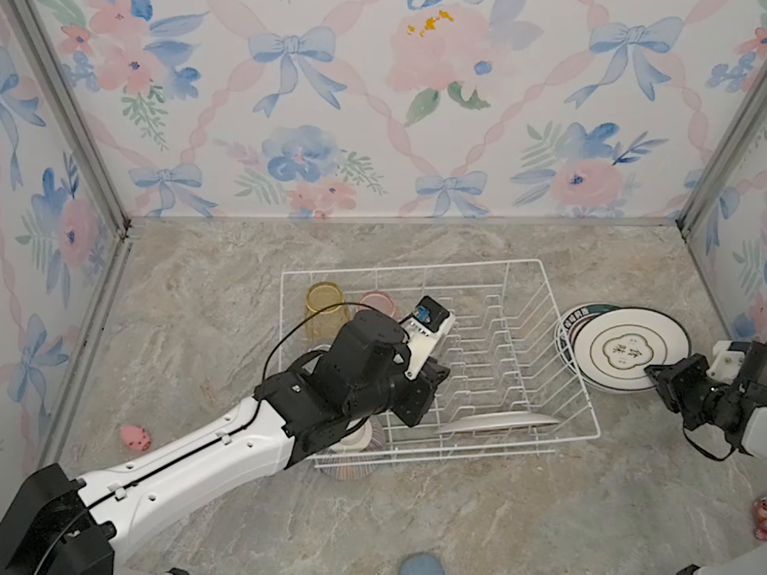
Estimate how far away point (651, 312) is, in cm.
100.1
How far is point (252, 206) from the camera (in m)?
1.24
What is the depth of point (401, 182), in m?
1.20
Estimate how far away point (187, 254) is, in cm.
117.5
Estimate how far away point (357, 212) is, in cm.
125.6
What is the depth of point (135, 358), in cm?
102.5
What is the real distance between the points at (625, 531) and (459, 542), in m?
0.24
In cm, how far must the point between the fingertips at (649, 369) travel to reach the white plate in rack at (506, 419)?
29.4
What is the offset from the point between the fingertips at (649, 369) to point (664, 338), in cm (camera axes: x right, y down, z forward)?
3.7, -4.6, 2.6
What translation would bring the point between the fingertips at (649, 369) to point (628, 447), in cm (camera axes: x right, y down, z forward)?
-4.2, 12.0, -2.1
